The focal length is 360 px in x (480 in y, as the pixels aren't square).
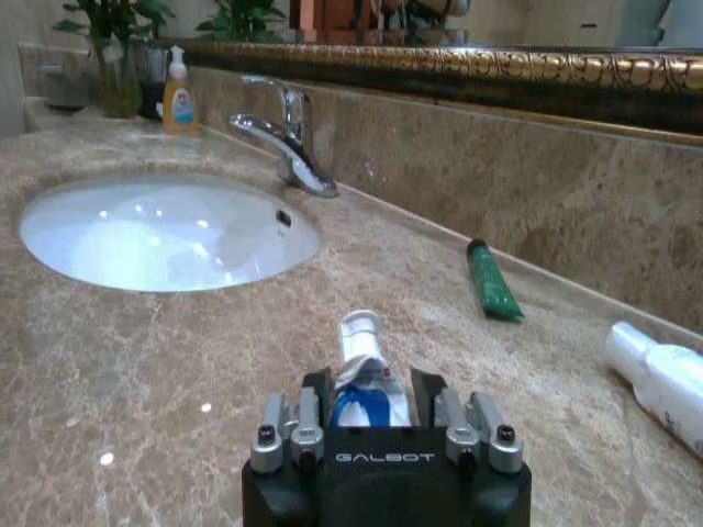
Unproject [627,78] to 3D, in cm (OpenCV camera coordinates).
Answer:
(25.5, -13.5, 33.0)

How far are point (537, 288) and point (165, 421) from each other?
0.353 meters

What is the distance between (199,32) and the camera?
1.137m

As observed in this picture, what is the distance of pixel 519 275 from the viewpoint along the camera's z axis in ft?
1.305

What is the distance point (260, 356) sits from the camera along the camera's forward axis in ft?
0.804

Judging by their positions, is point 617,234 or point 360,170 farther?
point 360,170

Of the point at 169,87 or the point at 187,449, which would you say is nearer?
the point at 187,449

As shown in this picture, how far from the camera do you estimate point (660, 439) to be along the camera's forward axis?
8.57 inches

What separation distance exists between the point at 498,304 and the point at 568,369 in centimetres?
6.7

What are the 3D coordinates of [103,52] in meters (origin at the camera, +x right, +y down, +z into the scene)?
(-0.681, -0.448, 0.969)

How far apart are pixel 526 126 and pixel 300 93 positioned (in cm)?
33.1

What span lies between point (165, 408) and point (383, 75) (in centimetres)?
46.9

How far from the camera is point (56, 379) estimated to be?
20.7 centimetres

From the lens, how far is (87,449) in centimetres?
17.4

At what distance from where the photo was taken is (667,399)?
21.7cm

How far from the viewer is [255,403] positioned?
0.210m

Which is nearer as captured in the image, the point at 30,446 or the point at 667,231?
the point at 30,446

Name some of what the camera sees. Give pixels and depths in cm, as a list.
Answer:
- fatter white tube [661,382]: 22.0 cm
- thin green tube [491,282]: 33.5 cm
- curved silver tap [282,135]: 56.5 cm
- white-and-blue tube [361,379]: 19.5 cm
